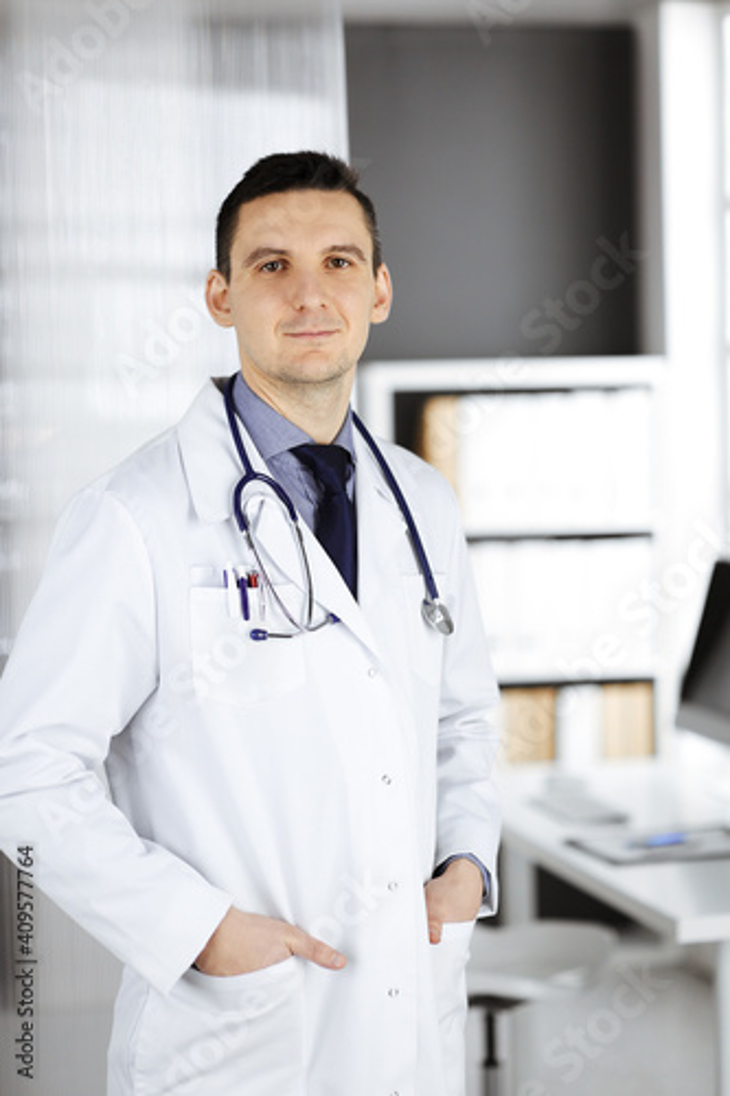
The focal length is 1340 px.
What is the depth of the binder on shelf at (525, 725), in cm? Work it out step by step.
Edges: (529, 686), (529, 764)
True size: about 22.9 cm
Apparent size = 764 - 686 = 78 px
Depth = focal length * true size / apparent size = 1340 * 22.9 / 78 = 393.4 cm
